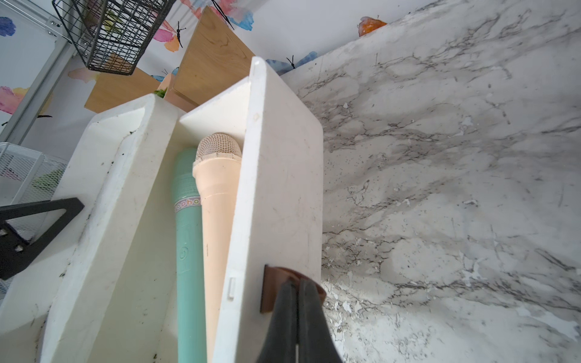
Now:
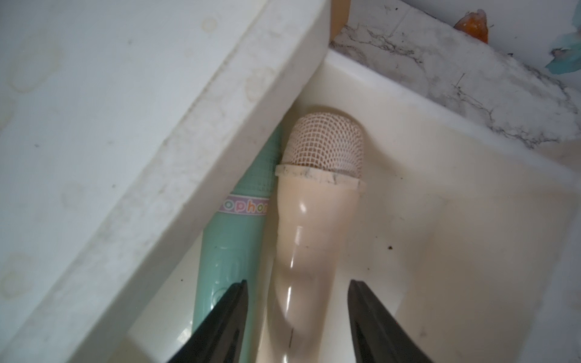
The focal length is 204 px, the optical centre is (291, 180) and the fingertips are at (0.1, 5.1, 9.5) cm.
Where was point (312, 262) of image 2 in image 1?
[207, 205]
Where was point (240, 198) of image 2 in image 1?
[182, 200]
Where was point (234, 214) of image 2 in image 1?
[182, 209]
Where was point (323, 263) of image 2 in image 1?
[212, 202]
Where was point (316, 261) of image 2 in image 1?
[209, 203]
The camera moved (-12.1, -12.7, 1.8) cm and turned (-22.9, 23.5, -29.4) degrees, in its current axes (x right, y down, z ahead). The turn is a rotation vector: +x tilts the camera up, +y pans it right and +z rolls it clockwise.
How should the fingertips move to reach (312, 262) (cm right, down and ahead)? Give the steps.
Same point in image 1: (207, 205)
Lens distortion: small
Without the rotation = (207, 205) rotated by (22.9, -23.5, 29.4) degrees = (92, 24)
Shift in y = 24 - 262 = -238 px
Pixels from centre = 24 - 180 = -156 px
Depth = (focal length * move down - pixels from centre * move ahead) / shift = (204 * (-12.7) - (-156) * 1.8) / (-238) = (-2590.8 - (-280.8)) / (-238) = -2310 / (-238) = 9.7 cm
Right of the camera: about 1.0 cm
Down from the camera: about 3.7 cm
Offset = (right, down, depth) - fingertips = (1.0, 3.7, 9.7) - (0.1, 5.1, 9.5) = (0.9, -1.4, 0.2) cm
Between the fingers? maybe
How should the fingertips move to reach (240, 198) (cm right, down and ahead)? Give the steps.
Same point in image 1: (182, 200)
Lens distortion: small
Without the rotation = (182, 200) rotated by (22.9, -23.5, 29.4) degrees = (44, -14)
Shift in y = -14 - 198 = -212 px
Pixels from centre = -14 - 180 = -194 px
Depth = (focal length * move down - pixels from centre * move ahead) / shift = (204 * (-12.7) - (-194) * 1.8) / (-212) = (-2590.8 - (-349.2)) / (-212) = -2241.6 / (-212) = 10.6 cm
Right of the camera = (x - centre x) * depth / focal length = (240 - 291) * 10.6 / 204 = -2.6 cm
Down from the camera = (y - centre y) * depth / focal length = (198 - 180) * 10.6 / 204 = 0.9 cm
Offset = (right, down, depth) - fingertips = (-2.6, 0.9, 10.6) - (0.1, 5.1, 9.5) = (-2.7, -4.2, 1.1) cm
Between the fingers? no
